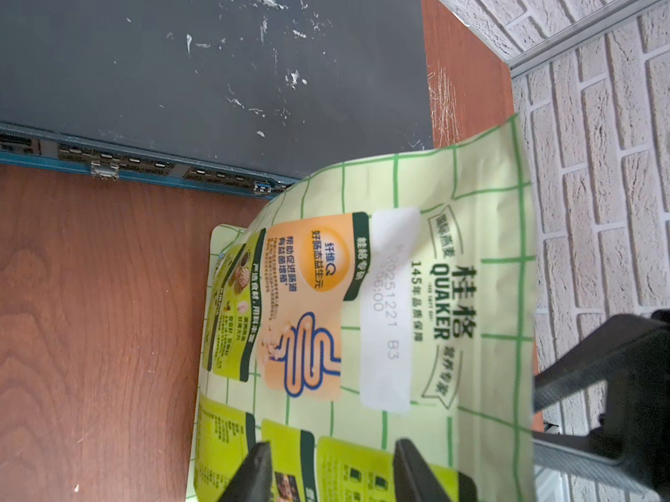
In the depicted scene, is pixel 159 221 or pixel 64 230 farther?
pixel 159 221

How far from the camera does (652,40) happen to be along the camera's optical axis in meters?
0.554

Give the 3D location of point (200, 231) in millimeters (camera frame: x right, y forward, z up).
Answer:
(-102, 248, 13)

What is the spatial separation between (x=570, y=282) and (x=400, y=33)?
538 mm

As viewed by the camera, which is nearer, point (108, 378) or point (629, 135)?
point (108, 378)

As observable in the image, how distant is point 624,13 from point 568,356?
72.9 centimetres

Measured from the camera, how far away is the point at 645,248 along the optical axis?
54.5cm

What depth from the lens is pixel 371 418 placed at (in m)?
0.115

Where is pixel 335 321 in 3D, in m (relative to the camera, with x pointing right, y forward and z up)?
(0.000, 0.131, -0.027)

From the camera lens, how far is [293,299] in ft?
0.482

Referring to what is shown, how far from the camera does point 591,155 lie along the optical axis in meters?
0.609

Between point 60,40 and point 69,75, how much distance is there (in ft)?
0.054

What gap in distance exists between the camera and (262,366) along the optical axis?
150 mm

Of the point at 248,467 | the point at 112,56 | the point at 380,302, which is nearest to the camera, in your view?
the point at 248,467

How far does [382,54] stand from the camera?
0.340 meters

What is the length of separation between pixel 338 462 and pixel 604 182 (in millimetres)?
704

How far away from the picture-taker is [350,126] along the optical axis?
0.299 m

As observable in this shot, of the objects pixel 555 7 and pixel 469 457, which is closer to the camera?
pixel 469 457

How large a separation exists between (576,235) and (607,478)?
611 mm

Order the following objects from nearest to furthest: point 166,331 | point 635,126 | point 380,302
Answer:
point 380,302 → point 166,331 → point 635,126

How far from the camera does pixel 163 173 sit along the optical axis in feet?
0.715

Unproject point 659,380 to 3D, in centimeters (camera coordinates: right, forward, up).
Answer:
(12.7, 12.4, -4.7)
